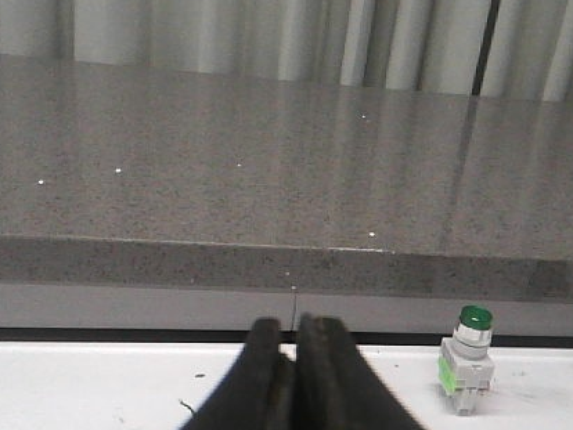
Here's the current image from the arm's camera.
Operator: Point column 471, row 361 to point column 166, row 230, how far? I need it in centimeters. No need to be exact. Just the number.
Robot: 26
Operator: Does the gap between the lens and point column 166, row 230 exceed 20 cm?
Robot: Yes
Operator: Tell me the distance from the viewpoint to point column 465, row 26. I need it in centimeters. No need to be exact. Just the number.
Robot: 115
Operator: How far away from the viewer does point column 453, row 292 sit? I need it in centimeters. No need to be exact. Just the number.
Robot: 58
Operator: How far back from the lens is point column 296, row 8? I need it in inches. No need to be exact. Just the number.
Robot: 43
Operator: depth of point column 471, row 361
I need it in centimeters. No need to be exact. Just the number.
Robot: 51
